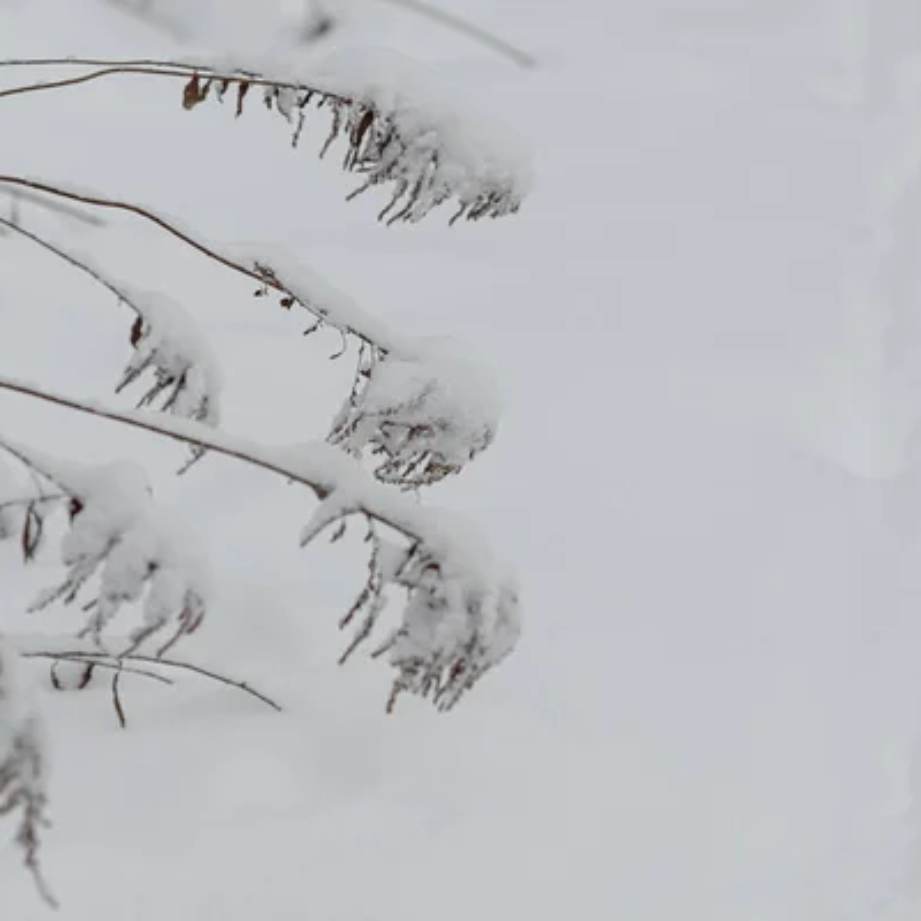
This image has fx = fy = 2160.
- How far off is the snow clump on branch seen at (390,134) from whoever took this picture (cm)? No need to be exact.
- It's about 116 cm away.
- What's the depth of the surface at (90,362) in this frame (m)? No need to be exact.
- Roughly 1.71 m from the viewpoint.
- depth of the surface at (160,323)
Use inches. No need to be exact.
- It's 45 in away.
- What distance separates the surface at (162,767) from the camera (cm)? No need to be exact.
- The surface at (162,767) sits about 124 cm away.
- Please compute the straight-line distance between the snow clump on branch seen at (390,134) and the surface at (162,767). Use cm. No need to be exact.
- I get 39 cm.
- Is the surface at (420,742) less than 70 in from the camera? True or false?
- True
